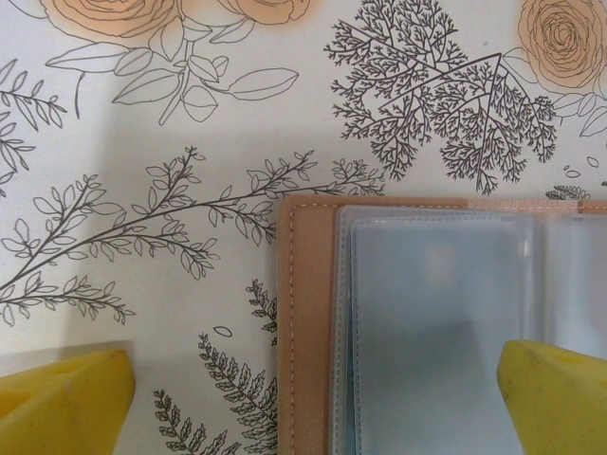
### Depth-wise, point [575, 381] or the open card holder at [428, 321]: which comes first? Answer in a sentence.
Point [575, 381] is nearer.

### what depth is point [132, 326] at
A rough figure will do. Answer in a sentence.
It's about 10 cm away.

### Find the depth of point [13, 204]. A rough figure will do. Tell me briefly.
Approximately 9 cm.

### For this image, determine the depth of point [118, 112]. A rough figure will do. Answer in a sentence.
It's roughly 10 cm from the lens.

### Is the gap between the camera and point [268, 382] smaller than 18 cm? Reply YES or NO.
YES

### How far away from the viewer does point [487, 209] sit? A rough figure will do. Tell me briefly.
About 12 cm.

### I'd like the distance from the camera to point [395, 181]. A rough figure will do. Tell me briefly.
Depth: 11 cm.

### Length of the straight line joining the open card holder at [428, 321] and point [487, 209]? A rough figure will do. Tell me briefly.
Around 4 cm.

